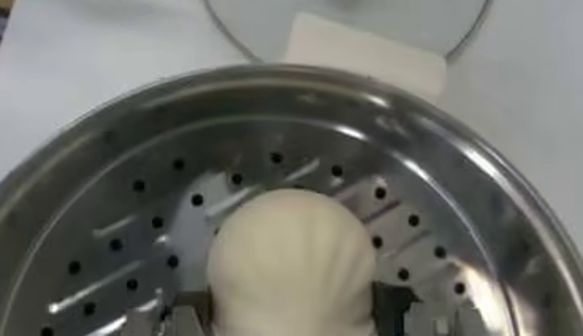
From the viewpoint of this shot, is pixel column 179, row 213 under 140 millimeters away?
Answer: No.
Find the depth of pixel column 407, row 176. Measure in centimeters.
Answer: Looks like 29.3 centimeters.
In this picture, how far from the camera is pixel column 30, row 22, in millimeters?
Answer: 449 millimeters or so.
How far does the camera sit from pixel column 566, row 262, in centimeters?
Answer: 23.4 centimeters or so.
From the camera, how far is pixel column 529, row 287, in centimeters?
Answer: Roughly 25.3 centimeters from the viewpoint.
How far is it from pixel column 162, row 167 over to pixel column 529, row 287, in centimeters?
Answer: Straight line: 19.6 centimeters.
